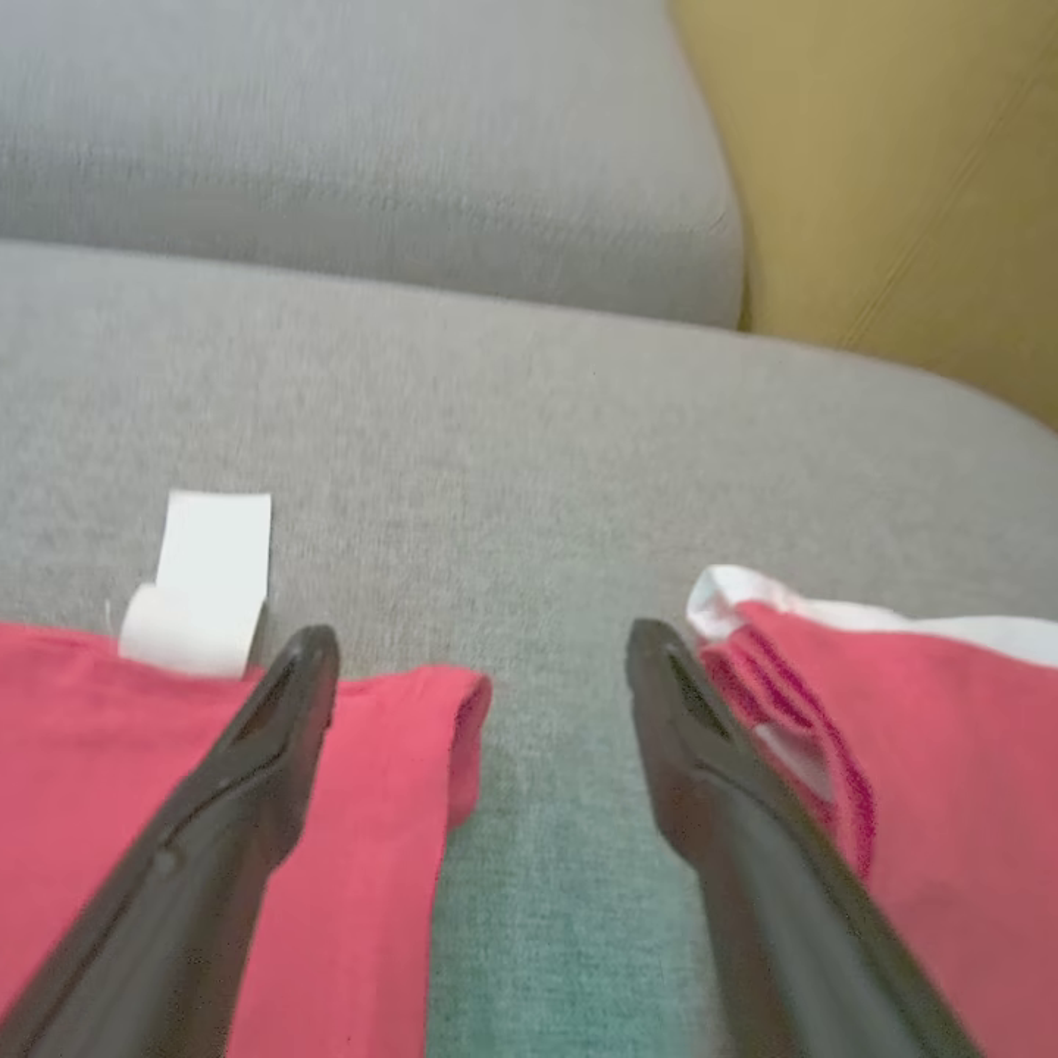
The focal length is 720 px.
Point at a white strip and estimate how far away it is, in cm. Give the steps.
Pixel: (207, 581)
Opposite edges: (157, 564), (266, 595)
Apparent size = √((266 − 157)² + (595 − 564)²) = 113 px
Physical size ≈ 2.7 cm
Depth = focal length × physical size ÷ apparent size = 720 × 2.7 ÷ 113 = 17.2 cm
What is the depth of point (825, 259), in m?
0.400
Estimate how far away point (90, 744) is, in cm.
13.9
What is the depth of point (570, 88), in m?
0.415
